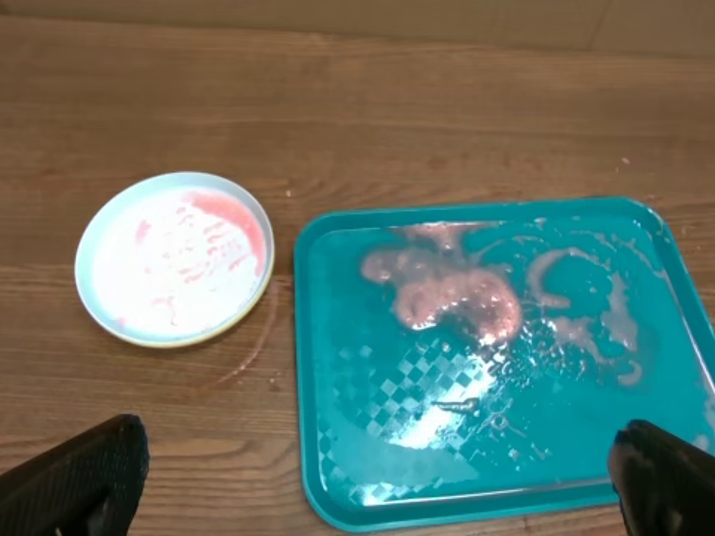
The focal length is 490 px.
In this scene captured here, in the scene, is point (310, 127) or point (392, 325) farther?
point (310, 127)

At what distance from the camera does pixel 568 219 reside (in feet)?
1.75

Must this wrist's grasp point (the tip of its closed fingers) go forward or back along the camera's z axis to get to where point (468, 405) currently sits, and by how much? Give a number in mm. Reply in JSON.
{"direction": "forward", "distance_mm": 341}

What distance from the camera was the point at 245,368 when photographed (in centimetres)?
45.2

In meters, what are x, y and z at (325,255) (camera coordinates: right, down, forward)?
(-0.033, -0.013, 0.507)

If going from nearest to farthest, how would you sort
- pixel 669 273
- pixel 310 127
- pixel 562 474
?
pixel 562 474 → pixel 669 273 → pixel 310 127

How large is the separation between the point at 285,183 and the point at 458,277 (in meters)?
0.22

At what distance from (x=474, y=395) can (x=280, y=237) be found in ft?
0.83

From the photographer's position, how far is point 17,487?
67 millimetres

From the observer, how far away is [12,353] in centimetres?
45.5

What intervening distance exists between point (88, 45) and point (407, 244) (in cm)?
50.6

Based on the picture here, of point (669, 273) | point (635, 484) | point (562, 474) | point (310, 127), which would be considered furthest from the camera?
point (310, 127)

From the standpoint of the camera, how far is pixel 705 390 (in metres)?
0.45

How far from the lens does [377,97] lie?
618 millimetres

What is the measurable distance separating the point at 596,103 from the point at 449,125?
0.21 m

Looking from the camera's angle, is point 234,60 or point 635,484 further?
point 234,60

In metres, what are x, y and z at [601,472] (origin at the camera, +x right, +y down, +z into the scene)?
(0.214, 0.180, 0.412)

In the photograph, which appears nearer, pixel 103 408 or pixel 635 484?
pixel 635 484

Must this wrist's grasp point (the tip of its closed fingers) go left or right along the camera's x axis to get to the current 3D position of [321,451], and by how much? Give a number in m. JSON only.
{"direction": "left", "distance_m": 0.035}

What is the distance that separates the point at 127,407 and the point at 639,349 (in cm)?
48.6

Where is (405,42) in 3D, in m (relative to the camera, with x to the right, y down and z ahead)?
(0.068, -0.313, 0.668)

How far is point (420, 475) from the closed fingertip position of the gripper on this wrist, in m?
0.35

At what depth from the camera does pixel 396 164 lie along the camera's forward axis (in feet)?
1.87

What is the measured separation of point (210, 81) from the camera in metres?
0.62

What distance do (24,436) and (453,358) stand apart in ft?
1.25

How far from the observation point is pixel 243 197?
0.50m

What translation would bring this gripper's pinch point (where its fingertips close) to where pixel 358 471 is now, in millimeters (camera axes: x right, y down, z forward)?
(-3, 139, 315)
